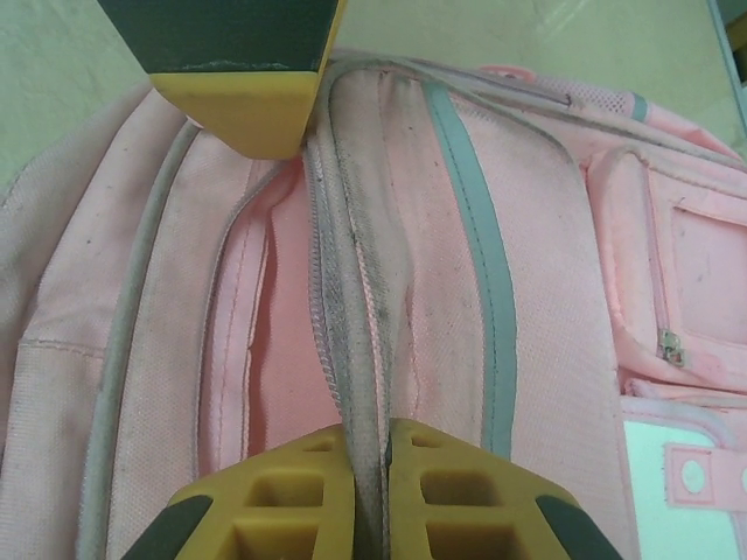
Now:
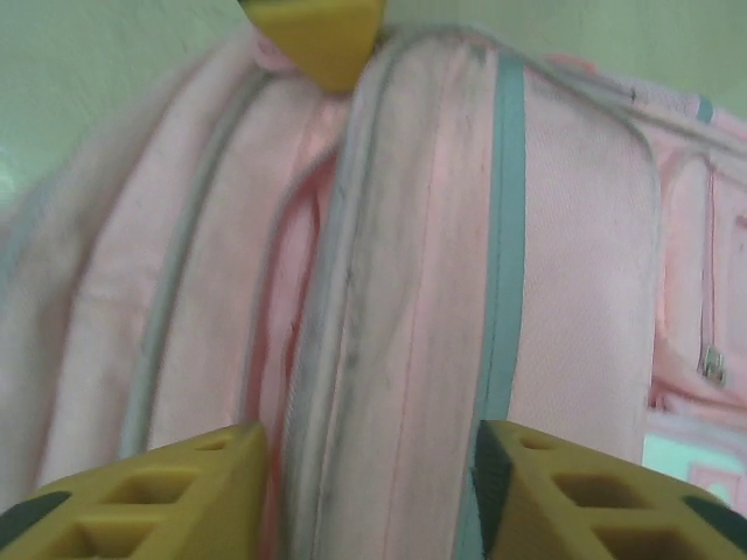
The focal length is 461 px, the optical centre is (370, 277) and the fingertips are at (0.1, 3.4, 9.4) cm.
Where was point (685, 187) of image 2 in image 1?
[621, 182]
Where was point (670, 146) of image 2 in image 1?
[606, 145]
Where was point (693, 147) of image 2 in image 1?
[627, 143]
